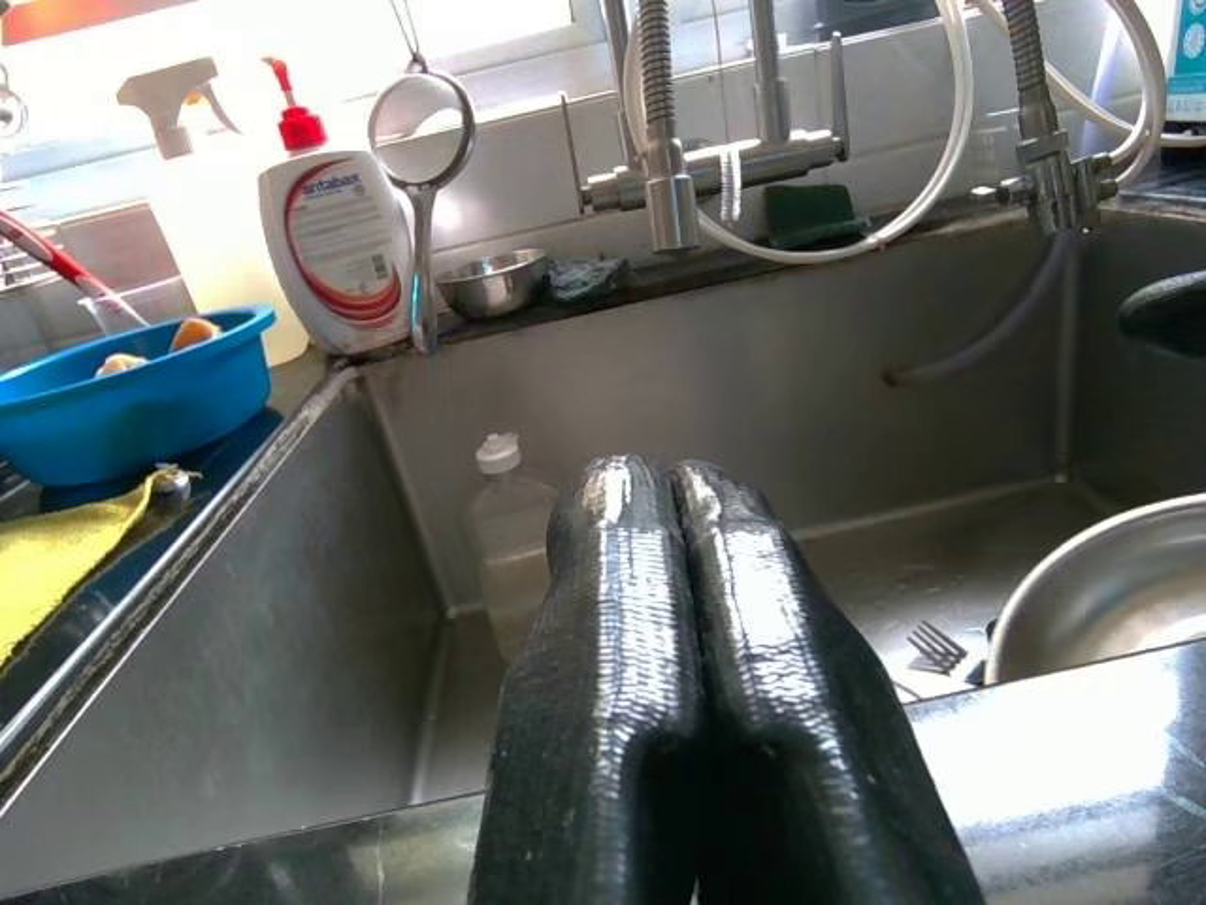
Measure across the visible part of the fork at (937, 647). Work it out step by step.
Real span ≈ 3.5 cm
Opposite edges: (914, 630), (958, 663)
Span in pixels = √((958 − 914)² + (663 − 630)²) = 55 px
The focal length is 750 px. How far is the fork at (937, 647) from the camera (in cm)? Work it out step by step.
Distance from the camera = focal length × real span / span in pixels = 750 × 3.5 / 55 = 47.7 cm
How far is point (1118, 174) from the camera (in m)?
0.42
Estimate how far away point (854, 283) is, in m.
0.54
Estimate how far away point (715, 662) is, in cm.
6.2
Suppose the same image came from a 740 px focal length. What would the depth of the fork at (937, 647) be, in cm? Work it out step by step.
Distance from the camera = focal length × real span / span in pixels = 740 × 3.5 / 55 = 47.1 cm
